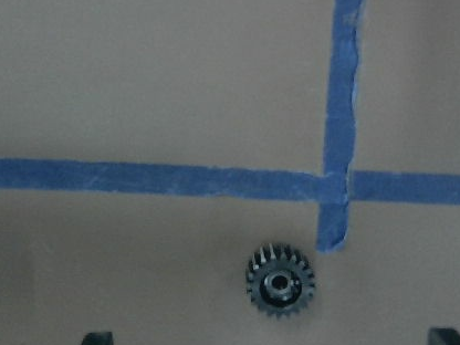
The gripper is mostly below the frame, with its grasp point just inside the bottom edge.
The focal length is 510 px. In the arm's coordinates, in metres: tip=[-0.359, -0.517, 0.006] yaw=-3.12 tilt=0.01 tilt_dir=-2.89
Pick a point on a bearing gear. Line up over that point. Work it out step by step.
Bearing gear: pixel (280, 281)
Where the gripper would land: (263, 322)
Error right in the picture ≈ 0.005 m
Error up in the picture ≈ 0.016 m
Picture right, in the arm's axes = (cos(yaw), sin(yaw)) = (cos(-3.12), sin(-3.12)) = (-1.000, -0.022)
Picture up, in the arm's axes = (-sin(yaw), cos(yaw)) = (0.022, -1.000)
Move = error right × picture right + error up × picture up = 0.005 × (-1.000, -0.022) + 0.016 × (0.022, -1.000) = (-0.005, -0.016) m
Target = tip + move = (-0.359, -0.517) + (-0.005, -0.016) = (-0.364, -0.533) m
Length of the move = √((-0.005)² + (-0.016)²) = 0.017 m
Lined up to begin with (within 0.02 m)? 0.017 < 0.02, so yes
